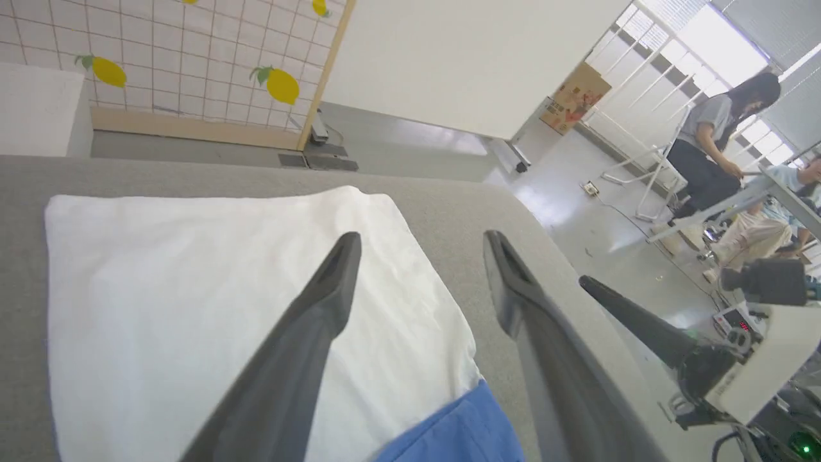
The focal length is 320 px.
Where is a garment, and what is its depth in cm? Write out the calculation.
Pixel: (710, 113)
Endpoints: (692, 109), (723, 133)
Span in the image = √((723 - 692)² + (133 - 109)²) = 39 px
Physical span ≈ 25.4 cm
Depth = focal length · physical span / span in the image = 320 · 25.4 / 39 = 208.4 cm
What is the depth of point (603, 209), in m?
2.046
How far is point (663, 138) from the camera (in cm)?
280.3
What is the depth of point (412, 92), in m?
1.184
